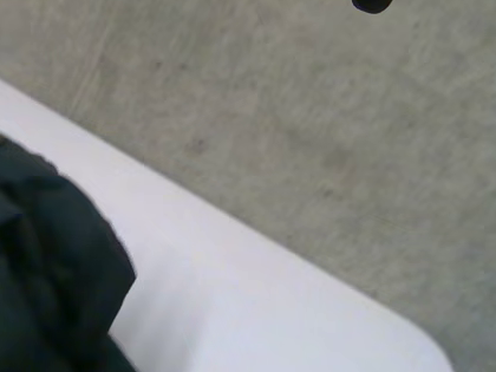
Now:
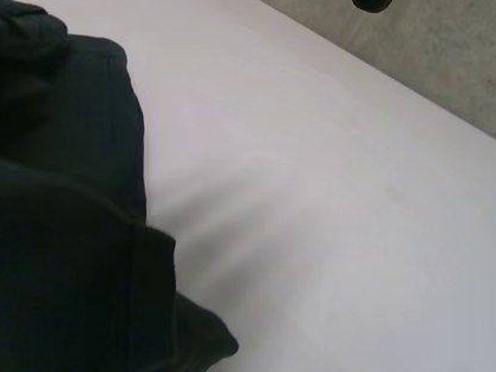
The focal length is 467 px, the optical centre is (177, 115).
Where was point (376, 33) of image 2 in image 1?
[94, 104]
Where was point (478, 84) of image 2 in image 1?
[180, 149]
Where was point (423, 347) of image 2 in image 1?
out of view
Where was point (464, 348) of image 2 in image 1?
out of view
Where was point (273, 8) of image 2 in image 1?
out of view
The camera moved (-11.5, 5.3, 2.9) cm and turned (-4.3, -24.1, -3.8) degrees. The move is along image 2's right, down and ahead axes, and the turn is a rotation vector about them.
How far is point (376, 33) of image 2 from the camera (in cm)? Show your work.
Match in image 1: (94, 104)
Lens distortion: small
Corrected for the turn = (94, 104) rotated by (4.3, 24.1, 3.8) degrees = (296, 69)
Parallax in x = 296 - 376 = -80 px
Pixels from centre = 296 - 177 = 119 px
Depth = (focal length * move right - pixels from centre * move ahead) / parallax = (467 * (-11.5) - 119 * 2.9) / (-80) = (-5370.5 - 345.1) / (-80) = -5715.6 / (-80) = 71.4 cm
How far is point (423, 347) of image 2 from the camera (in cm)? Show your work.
Match in image 1: out of view, so can't triangulate
Depth by eye ≈ 25.9 cm
